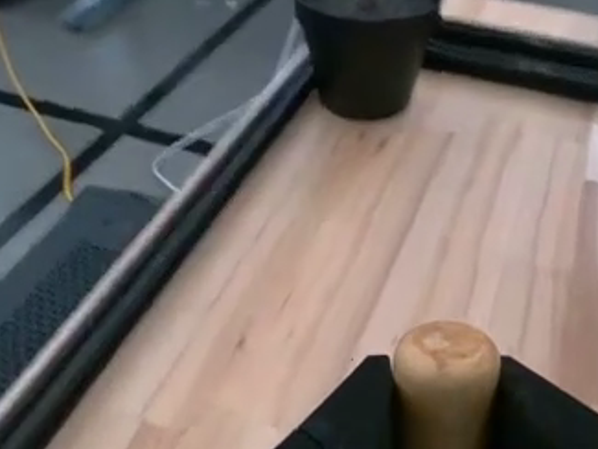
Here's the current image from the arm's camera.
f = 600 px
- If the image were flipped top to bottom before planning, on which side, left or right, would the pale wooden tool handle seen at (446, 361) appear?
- Right
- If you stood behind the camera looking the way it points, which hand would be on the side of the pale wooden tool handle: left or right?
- Right
